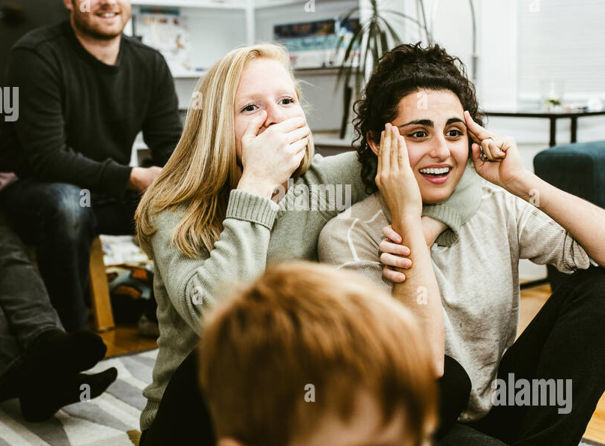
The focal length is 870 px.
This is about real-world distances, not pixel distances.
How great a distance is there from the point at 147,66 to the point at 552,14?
1786 mm

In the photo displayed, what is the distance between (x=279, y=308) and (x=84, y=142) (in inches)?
88.2

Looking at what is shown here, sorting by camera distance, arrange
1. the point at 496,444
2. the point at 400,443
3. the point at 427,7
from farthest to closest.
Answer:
the point at 427,7 → the point at 496,444 → the point at 400,443

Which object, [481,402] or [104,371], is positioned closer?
[481,402]

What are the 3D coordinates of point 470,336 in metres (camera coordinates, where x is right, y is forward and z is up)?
(0.29, 1.48, -0.19)

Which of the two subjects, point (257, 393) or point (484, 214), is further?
point (484, 214)

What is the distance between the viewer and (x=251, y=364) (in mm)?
644

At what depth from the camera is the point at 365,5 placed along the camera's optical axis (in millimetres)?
3895

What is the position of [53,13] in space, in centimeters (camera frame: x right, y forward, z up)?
(-103, 361, 86)

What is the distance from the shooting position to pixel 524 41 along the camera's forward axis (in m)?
3.77

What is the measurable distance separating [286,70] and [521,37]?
2467 mm

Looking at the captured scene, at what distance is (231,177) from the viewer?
1544mm

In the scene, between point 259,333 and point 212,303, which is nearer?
point 259,333

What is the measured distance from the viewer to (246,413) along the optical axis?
65 cm

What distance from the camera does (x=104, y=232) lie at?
279 centimetres

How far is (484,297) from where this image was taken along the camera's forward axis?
147 cm

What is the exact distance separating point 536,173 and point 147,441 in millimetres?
1665

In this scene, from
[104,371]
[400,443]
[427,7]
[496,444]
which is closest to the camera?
[400,443]

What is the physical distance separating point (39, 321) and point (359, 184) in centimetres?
103

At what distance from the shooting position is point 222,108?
4.92ft

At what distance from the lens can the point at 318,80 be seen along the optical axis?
4329 millimetres

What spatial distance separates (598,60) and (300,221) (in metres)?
2.48

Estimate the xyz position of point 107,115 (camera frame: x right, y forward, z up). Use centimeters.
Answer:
(-63, 282, 35)
